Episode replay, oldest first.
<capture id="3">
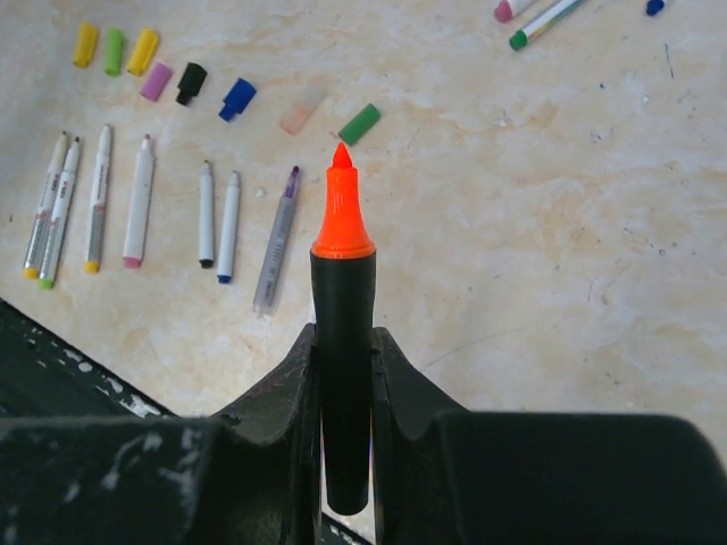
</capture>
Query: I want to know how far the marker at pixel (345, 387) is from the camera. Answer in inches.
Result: ~4.6 inches
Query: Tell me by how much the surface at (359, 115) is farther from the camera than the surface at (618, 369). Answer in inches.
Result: ~2.7 inches
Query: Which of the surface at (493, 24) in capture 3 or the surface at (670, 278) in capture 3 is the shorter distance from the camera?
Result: The surface at (670, 278) in capture 3
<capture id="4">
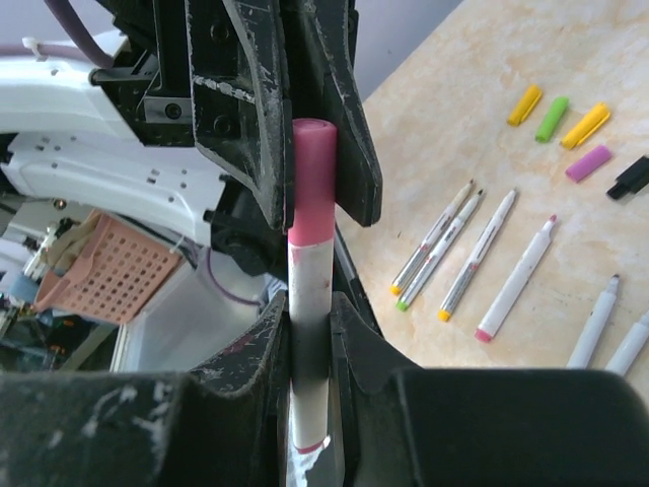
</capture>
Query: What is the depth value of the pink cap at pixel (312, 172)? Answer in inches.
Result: ~3.8 inches
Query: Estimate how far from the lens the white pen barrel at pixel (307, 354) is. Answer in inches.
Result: ~4.6 inches
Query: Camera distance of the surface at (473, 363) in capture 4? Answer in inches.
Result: ~11.7 inches
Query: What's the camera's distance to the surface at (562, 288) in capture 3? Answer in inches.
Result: ~9.9 inches
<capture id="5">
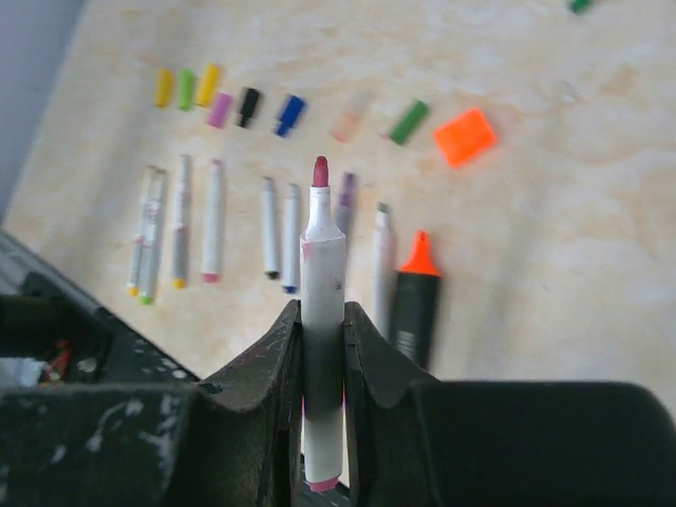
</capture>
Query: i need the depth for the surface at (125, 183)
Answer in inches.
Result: ~17.4 inches
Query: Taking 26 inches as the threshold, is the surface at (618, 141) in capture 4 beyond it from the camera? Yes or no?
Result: No
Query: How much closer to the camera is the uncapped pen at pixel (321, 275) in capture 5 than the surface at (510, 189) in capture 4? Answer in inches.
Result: 9.4 inches
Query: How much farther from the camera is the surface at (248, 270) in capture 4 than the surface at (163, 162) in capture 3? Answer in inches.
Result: 2.8 inches
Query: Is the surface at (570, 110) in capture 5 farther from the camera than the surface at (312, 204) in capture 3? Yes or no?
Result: No
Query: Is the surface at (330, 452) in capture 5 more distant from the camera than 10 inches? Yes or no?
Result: No
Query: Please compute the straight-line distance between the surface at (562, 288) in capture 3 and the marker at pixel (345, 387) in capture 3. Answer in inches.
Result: ~7.2 inches
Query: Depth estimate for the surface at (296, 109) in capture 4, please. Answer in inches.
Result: ~4.3 inches
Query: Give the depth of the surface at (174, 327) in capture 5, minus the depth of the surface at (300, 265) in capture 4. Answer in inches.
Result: 10.0 inches
